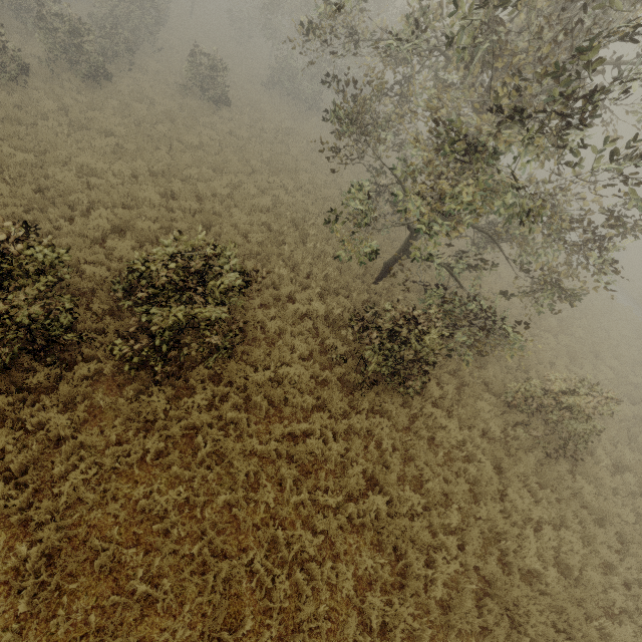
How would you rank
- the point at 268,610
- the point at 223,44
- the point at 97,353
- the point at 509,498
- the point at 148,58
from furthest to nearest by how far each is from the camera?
the point at 223,44 > the point at 148,58 > the point at 509,498 > the point at 97,353 > the point at 268,610

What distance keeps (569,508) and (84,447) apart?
11.6 m

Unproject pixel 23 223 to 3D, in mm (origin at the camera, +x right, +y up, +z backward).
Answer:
(-5849, 1923, -6312)

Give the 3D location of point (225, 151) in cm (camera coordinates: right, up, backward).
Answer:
(-466, 822, -1562)

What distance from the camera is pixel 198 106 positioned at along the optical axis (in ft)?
59.0

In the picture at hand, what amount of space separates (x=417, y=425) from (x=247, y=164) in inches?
563

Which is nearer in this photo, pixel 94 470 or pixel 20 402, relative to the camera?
pixel 94 470

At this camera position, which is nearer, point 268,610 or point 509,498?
point 268,610

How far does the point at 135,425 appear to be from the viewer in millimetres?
6348

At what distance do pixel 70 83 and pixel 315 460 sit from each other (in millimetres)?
19243

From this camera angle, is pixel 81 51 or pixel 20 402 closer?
pixel 20 402

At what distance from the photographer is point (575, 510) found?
855 cm

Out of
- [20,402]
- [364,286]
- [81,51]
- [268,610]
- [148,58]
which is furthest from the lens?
[148,58]

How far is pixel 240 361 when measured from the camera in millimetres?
7742

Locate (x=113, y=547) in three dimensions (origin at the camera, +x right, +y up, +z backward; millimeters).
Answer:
(-3330, -3636, -5160)

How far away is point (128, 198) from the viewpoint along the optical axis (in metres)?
10.7

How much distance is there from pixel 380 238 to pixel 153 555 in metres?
14.0

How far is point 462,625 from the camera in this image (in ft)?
19.5

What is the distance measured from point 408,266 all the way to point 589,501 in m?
9.97

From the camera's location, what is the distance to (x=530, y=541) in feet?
24.9

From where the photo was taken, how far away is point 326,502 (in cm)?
658

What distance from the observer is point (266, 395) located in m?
7.80

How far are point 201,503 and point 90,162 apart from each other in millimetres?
11656
